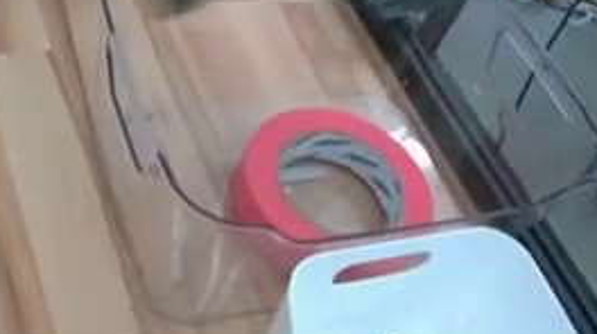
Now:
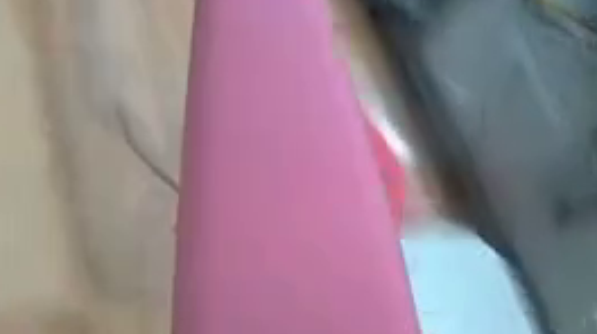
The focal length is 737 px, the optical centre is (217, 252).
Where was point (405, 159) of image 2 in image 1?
[423, 162]
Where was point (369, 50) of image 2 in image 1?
[382, 70]
